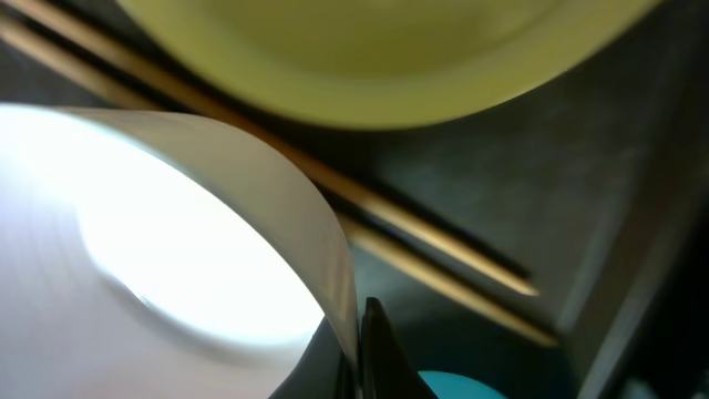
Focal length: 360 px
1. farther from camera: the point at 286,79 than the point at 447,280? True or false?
False
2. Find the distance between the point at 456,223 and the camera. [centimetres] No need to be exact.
About 14 centimeters
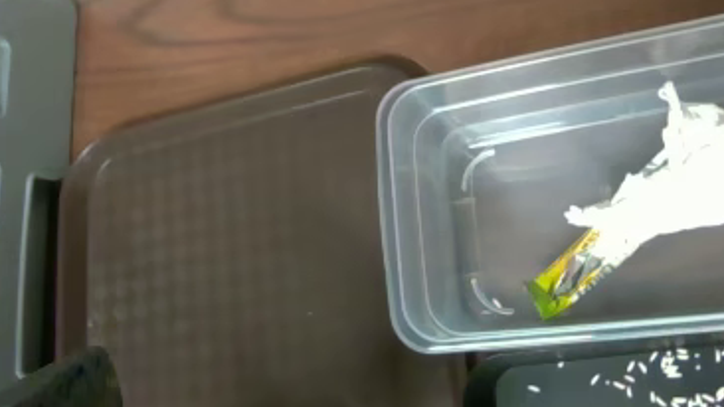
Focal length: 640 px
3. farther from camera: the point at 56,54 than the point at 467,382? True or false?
True
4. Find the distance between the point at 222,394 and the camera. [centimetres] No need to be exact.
About 45 centimeters
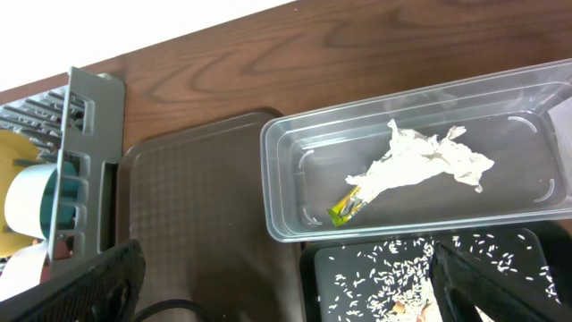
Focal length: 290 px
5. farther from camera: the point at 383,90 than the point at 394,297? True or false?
True
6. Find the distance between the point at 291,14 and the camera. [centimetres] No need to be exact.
About 47 centimeters
